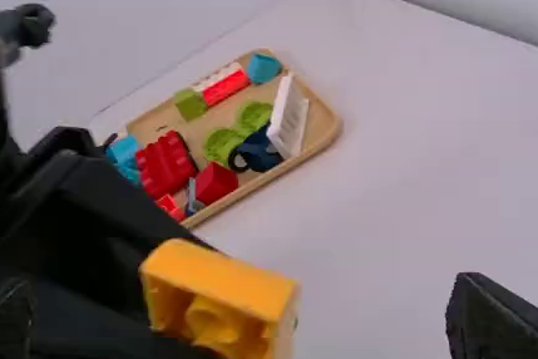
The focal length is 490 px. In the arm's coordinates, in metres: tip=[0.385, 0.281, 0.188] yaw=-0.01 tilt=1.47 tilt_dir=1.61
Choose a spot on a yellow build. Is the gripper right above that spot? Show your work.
Yellow build: at (226, 305)
Spot straight below the gripper: (265, 333)
Gap right in the image ≈ -0.009 m
Gap up in the image ≈ 0.010 m
Image right, in the arm's axes = (cos(yaw), sin(yaw)) = (cos(-0.01), sin(-0.01)) = (1.000, -0.010)
Image up, in the arm's axes = (-sin(yaw), cos(yaw)) = (0.010, 1.000)
Move = gap right × image right + gap up × image up = -0.009 × (1.000, -0.010) + 0.010 × (0.010, 1.000) = (-0.009, 0.010) m
New position = tip + move = (0.385, 0.281) + (-0.009, 0.010) = (0.376, 0.291) m
Distance to move = √((-0.009)² + 0.010²) = 0.013 m
Lined up (within 0.02 m)? 0.013 < 0.02, so yes
